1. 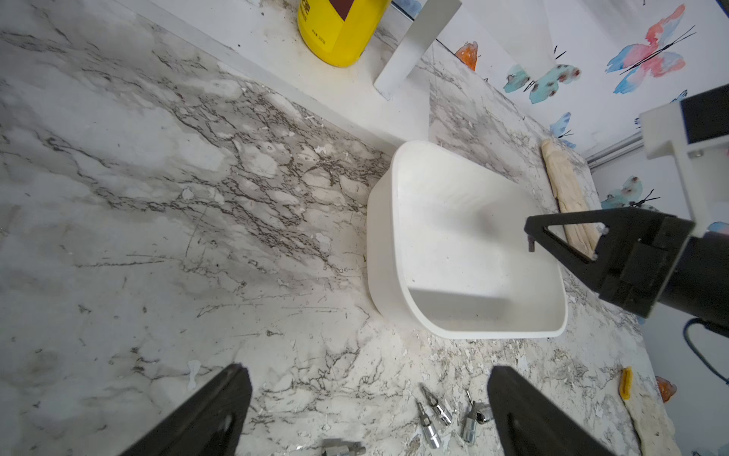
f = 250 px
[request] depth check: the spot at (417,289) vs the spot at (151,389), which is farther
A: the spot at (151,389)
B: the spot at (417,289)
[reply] B
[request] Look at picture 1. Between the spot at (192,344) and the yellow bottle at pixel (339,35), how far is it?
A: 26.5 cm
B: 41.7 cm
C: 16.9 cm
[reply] A
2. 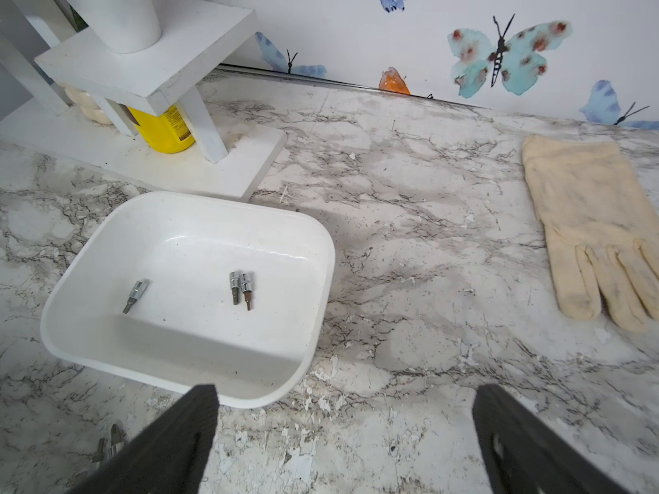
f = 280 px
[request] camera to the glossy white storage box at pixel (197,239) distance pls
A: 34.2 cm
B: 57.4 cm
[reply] A
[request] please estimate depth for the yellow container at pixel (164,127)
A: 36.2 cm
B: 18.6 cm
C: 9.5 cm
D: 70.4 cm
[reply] A
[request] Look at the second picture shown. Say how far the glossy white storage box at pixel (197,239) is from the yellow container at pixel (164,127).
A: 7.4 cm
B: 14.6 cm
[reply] B
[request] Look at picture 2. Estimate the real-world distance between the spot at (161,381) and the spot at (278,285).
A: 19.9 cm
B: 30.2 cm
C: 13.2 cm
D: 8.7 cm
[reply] C
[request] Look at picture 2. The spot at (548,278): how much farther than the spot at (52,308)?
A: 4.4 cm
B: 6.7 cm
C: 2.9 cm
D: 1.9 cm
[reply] A
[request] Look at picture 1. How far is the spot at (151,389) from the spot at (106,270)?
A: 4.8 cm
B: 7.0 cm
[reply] B
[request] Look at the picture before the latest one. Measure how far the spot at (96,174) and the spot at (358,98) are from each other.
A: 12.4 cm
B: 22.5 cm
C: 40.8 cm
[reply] B
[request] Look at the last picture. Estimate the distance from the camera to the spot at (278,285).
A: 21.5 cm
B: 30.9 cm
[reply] B
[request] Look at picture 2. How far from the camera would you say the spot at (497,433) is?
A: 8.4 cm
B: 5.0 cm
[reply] A
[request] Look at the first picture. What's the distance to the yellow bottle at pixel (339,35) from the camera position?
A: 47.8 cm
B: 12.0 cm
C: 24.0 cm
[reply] C
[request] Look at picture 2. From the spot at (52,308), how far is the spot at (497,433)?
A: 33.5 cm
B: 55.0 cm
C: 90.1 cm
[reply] A
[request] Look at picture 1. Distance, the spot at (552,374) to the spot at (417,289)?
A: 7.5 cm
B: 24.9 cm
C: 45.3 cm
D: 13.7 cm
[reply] B
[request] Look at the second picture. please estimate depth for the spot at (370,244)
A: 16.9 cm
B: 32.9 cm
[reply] B
